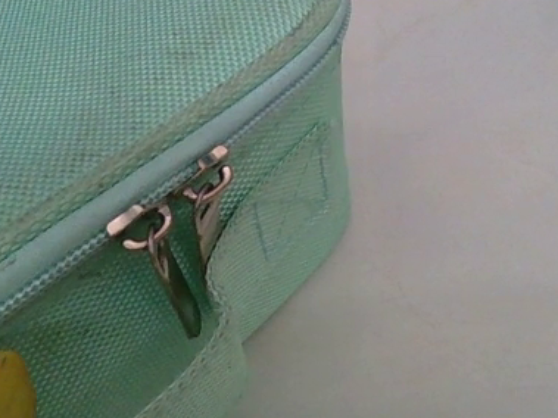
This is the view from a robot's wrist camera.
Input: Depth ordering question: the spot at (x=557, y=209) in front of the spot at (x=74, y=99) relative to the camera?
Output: no
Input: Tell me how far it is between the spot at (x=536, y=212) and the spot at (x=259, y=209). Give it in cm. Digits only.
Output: 10.5
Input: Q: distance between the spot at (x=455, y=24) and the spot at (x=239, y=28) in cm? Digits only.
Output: 16.8
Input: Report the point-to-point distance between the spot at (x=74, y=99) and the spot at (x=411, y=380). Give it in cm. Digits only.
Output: 11.5
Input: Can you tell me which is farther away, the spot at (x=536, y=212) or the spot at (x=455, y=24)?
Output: spot at (x=455, y=24)
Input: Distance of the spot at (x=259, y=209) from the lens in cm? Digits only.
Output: 14.0
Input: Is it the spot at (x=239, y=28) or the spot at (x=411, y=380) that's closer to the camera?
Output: spot at (x=239, y=28)
